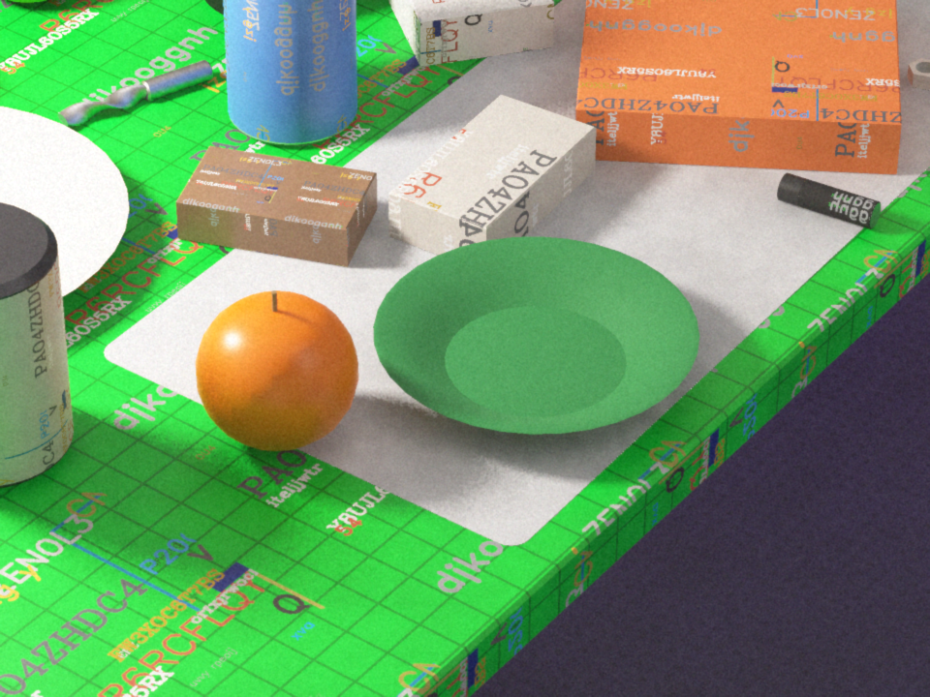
1. Give the depth of the surface at (674, 617) relative to the camera.
Options: 1.16 m | 2.56 m
2.56 m
2. The box near (277, 205) and the battery near (828, 200): distance?
Options: 0.27 m | 0.54 m | 1.09 m
0.27 m
3. Find the depth of the surface at (229, 370).
Options: 0.55 m | 0.90 m | 1.48 m | 2.45 m
1.48 m
4. How far does the camera sit from the battery near (828, 200)?
Options: 1.66 m | 3.51 m
1.66 m
5. Find the distance between the plate near (536, 335) and the camera.
Options: 1.59 m | 2.82 m
1.59 m
6. What distance is the surface at (530, 422) from the camera at?
Options: 1.52 m | 2.39 m | 0.97 m
1.52 m
